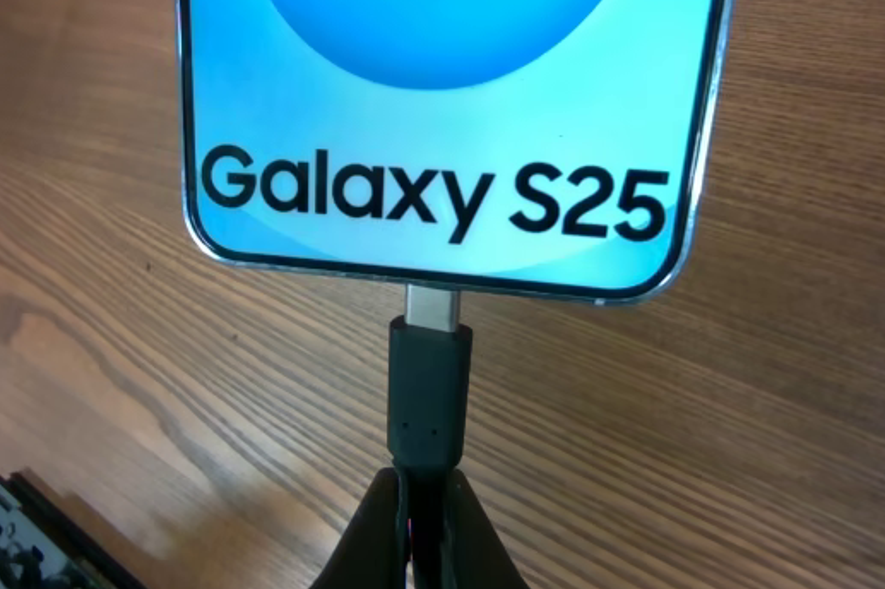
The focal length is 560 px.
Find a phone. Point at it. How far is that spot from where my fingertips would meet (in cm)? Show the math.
Where the fingertips would meet: at (421, 495), depth ≈ 9.5 cm
Phone: at (449, 130), depth ≈ 7.2 cm
Forward = object depth − fingertip depth = 7.2 − 9.5 = -2.3 cm
Right of the fingertips ≈ 0.4 cm
Down from the fingertips ≈ -5.6 cm
Distance = √(forward² + right² + down²) = √((-2.3)² + 0.4² + (-5.6)²) = 6.1 cm
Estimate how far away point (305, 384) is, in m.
0.34
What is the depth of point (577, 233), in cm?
7.1
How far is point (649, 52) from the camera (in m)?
0.07
